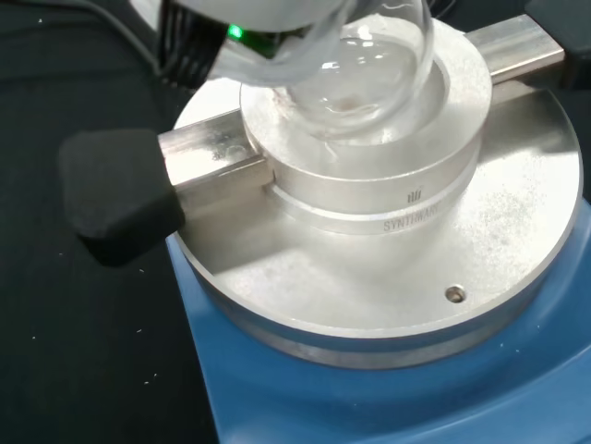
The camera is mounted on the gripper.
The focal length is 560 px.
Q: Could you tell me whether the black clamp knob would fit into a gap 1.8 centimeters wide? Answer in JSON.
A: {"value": false}
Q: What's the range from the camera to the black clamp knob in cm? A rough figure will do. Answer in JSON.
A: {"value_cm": 16}
